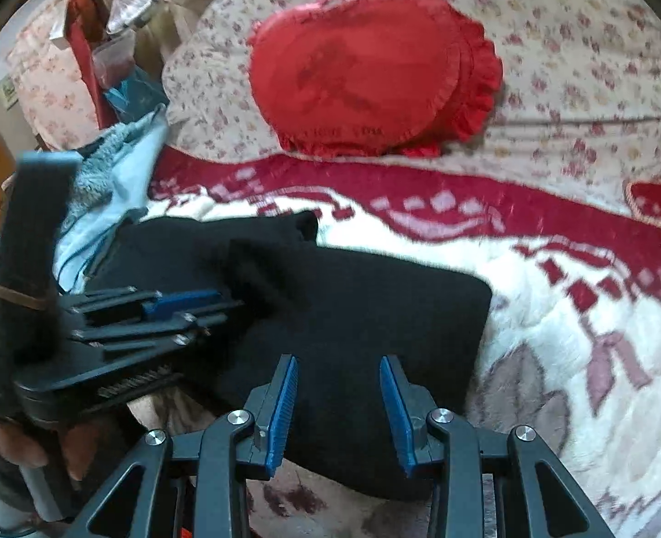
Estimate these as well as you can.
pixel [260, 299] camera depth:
176 mm
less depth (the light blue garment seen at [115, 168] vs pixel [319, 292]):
Pixel [319, 292]
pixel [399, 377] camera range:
95 mm
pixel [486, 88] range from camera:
301 mm
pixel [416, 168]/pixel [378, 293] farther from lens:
Pixel [416, 168]
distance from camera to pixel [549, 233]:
185 mm
